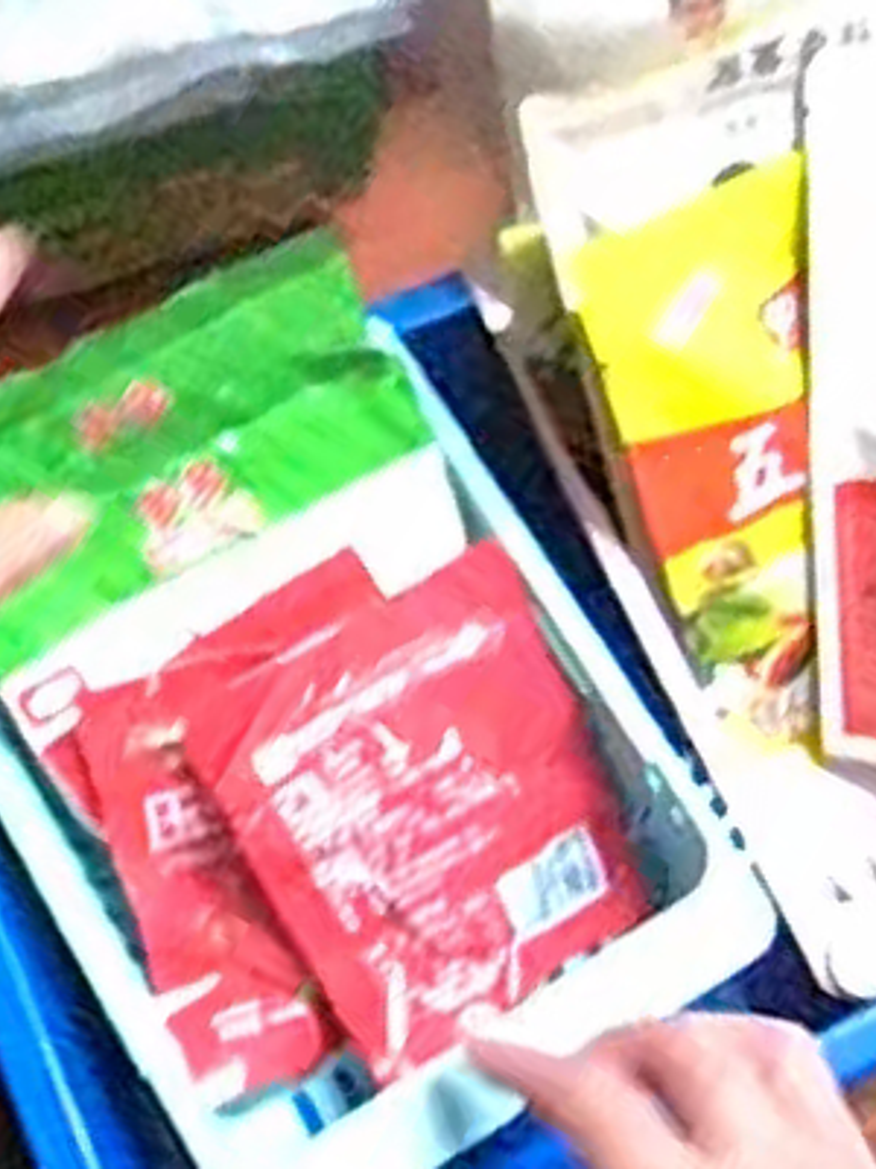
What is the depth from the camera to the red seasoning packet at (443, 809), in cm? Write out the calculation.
Edge pixels: (327, 635), (532, 993)
Physical size across the view ≈ 11.0 cm
Size in pixels = √((532 - 327)² + (993 - 635)²) = 413 px
Focal length ≈ 1790 px
Distance from the camera = focal length × physical size / size in pixels = 1790 × 11.0 / 413 = 47.7 cm
